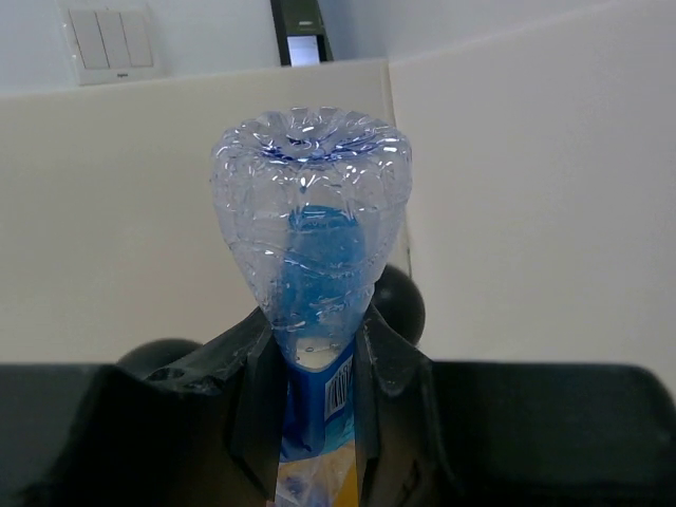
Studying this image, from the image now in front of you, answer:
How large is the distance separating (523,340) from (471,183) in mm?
221

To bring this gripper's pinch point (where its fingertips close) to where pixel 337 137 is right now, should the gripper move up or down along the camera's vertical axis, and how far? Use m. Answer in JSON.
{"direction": "up", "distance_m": 0.048}

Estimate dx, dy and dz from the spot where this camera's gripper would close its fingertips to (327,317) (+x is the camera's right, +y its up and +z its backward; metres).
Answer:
(0.003, 0.001, 0.042)

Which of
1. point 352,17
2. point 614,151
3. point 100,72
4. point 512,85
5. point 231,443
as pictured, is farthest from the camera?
point 352,17

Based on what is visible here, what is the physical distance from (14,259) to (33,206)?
54mm

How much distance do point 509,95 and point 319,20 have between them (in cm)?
32.8

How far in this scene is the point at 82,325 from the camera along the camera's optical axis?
43.8cm

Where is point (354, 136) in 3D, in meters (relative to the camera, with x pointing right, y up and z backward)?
(0.004, 0.032, -0.110)

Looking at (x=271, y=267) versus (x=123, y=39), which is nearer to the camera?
(x=271, y=267)

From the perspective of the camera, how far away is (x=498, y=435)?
0.030 metres

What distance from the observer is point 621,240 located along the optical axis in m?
0.416

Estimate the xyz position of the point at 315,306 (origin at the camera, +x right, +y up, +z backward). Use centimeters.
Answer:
(-0.6, -1.3, -10.6)

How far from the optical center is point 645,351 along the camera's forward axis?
42.8 centimetres

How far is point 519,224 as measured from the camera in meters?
0.505

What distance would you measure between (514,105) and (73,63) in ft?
1.539

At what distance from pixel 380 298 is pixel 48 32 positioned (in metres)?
0.417

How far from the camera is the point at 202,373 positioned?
0.076 m

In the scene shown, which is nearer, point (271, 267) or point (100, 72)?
point (271, 267)

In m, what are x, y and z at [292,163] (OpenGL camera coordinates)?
(-0.011, 0.023, -0.101)

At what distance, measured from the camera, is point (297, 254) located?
0.331 ft

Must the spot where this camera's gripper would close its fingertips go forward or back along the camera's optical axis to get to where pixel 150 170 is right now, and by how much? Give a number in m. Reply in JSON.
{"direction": "forward", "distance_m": 0.299}

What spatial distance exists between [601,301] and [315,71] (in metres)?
0.441

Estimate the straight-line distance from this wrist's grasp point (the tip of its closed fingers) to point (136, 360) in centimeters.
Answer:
11.6

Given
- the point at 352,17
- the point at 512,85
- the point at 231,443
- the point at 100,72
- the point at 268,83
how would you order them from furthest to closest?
the point at 352,17 > the point at 268,83 > the point at 512,85 > the point at 100,72 > the point at 231,443

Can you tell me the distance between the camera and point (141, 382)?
0.040 meters

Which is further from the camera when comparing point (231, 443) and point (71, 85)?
point (71, 85)

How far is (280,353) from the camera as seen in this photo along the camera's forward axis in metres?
0.111
